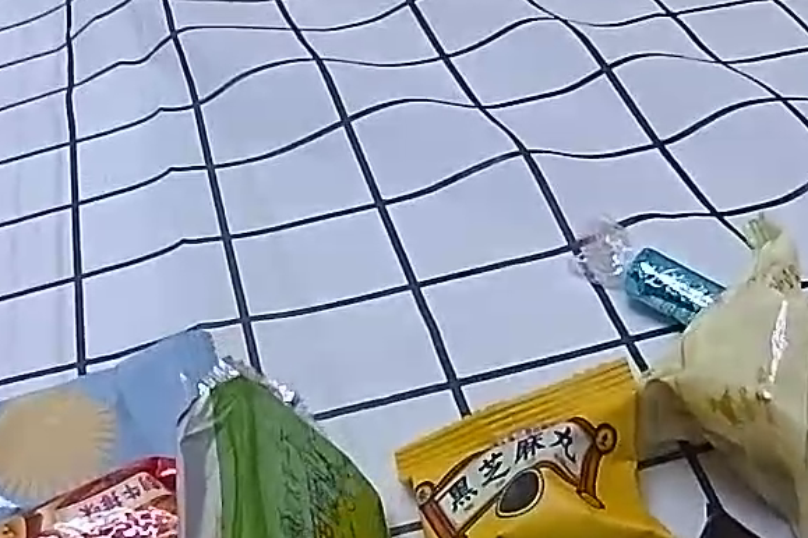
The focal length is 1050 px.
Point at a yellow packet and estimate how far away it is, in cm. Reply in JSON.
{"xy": [536, 510], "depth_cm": 20.0}
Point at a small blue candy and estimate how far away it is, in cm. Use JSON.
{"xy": [664, 279], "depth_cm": 25.9}
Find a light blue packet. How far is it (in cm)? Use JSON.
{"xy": [34, 431], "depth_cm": 24.9}
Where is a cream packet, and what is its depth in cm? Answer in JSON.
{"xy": [801, 389], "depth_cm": 19.1}
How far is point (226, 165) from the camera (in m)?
0.338
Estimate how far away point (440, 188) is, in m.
0.312
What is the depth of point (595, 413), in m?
0.216
